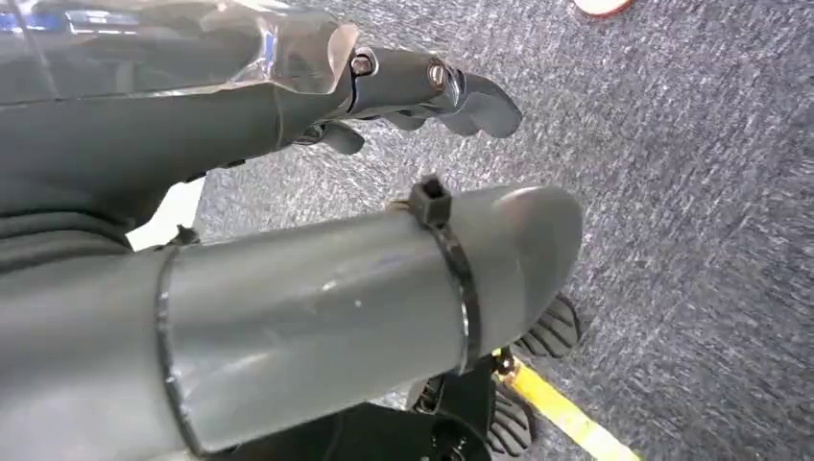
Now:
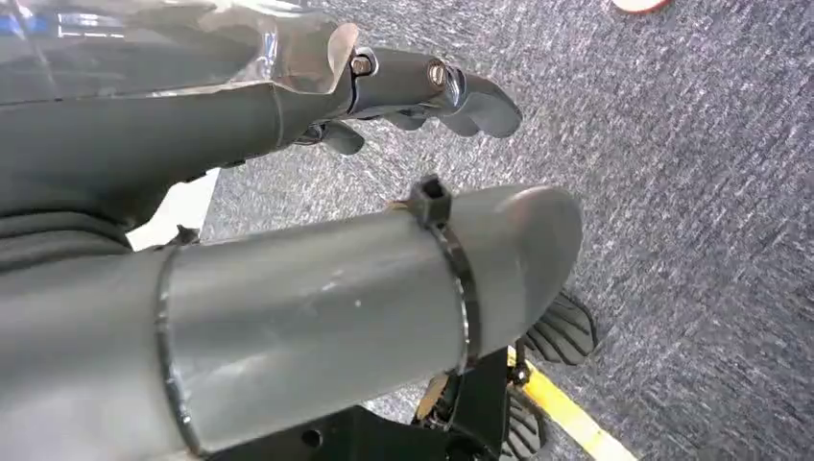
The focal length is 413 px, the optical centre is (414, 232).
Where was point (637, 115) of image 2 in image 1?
[607, 112]
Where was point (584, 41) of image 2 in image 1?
[553, 44]
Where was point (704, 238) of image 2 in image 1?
[675, 226]
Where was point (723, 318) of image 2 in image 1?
[697, 302]
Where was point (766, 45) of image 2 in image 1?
[720, 41]
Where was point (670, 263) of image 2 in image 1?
[645, 252]
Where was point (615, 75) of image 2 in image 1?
[584, 75]
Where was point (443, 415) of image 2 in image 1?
[430, 403]
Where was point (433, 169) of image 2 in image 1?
[414, 173]
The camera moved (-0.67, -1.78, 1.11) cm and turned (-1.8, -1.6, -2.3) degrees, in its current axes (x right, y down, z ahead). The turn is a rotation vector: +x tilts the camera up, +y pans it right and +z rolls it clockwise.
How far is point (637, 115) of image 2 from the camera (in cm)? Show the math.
Same point in image 1: (607, 112)
Lens distortion: small
With the camera's turn undone = (607, 112) rotated by (1.8, 1.6, 2.3) degrees = (628, 104)
Disparity in y = 104 - 115 = -11 px
Pixels from centre = 104 - 232 = -128 px
Depth = (focal length * move down - pixels from centre * move ahead) / disparity = (413 * (-1.78) - (-128) * 1.11) / (-11) = (-735.14 - (-142.08)) / (-11) = -593.06 / (-11) = 53.9 cm
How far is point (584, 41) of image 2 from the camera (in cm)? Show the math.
Same point in image 1: (553, 44)
Lens distortion: small
With the camera's turn undone = (553, 44) rotated by (1.8, 1.6, 2.3) degrees = (576, 32)
Disparity in y = 32 - 41 = -9 px, too small to triangulate
Depth by eye ≈ 57.8 cm
